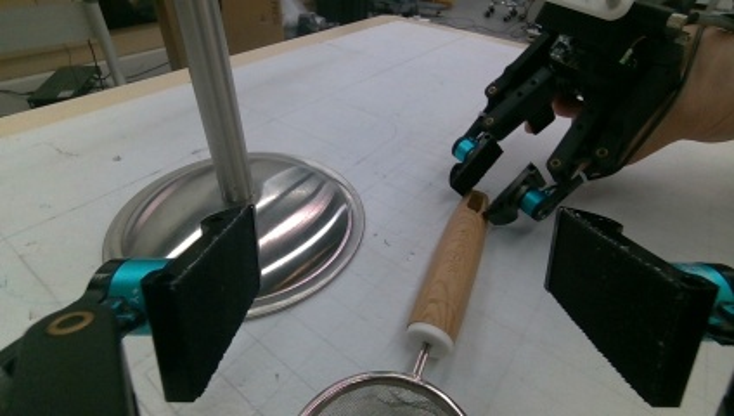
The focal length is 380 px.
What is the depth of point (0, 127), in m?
0.300
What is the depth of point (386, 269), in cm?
20.6
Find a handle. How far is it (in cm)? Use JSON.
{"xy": [438, 307], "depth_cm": 16.3}
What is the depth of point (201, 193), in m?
0.241
